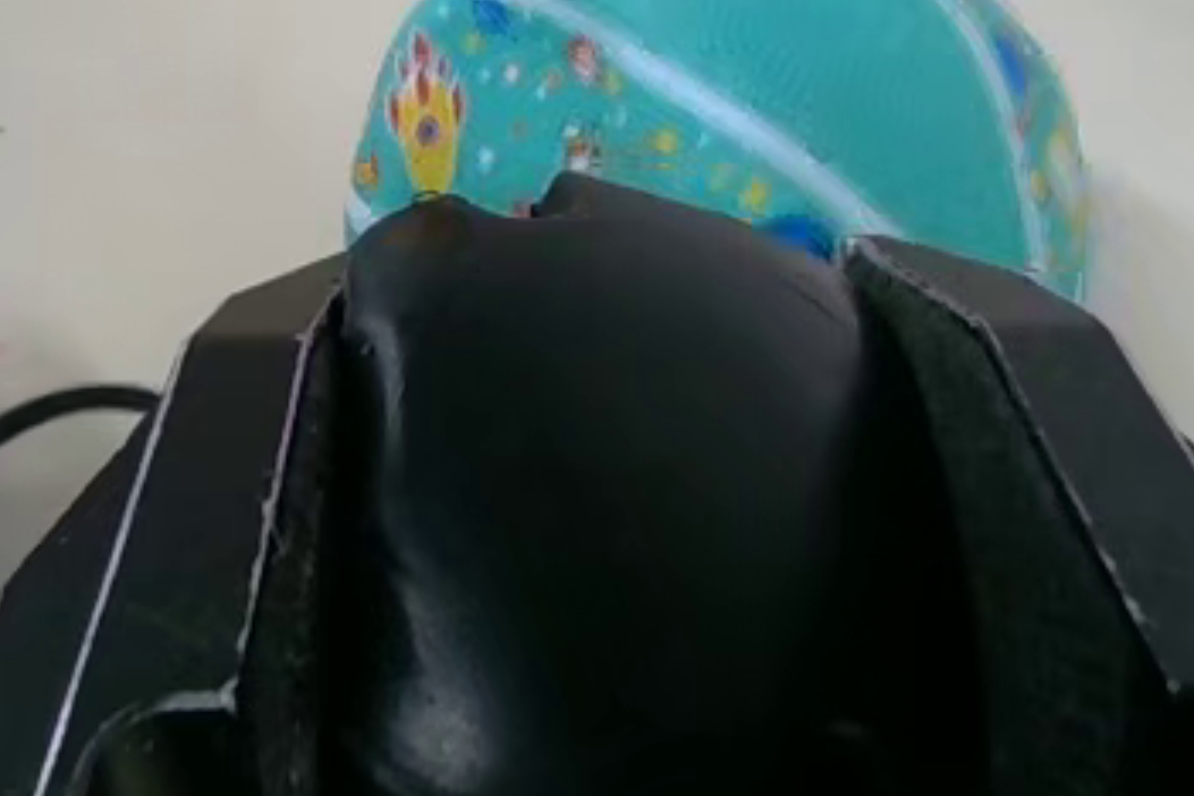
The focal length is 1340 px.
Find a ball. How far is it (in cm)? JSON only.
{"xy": [753, 83], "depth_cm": 27.2}
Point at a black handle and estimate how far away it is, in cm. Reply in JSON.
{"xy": [634, 562], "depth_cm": 6.9}
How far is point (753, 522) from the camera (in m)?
0.071
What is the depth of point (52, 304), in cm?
44.0
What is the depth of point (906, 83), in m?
0.271
